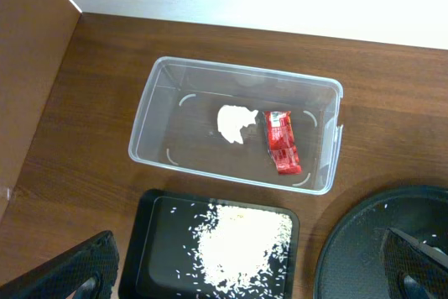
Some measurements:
Operator: Left or right of the gripper: the black tray seen at (160, 233)? Return JSON.
Robot: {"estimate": "left"}
Operator: Left or right of the gripper: the red wrapper seen at (281, 144)? Return JSON.
Robot: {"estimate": "right"}
Operator: Compute the depth of the black tray seen at (160, 233) in camera coordinates. (in millimetres) Return JSON.
Robot: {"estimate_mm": 481}
Operator: find the forward offset of the red wrapper seen at (281, 144) from the fingertips along the tool axis
(in millimetres) Return JSON.
Robot: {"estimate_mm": 380}
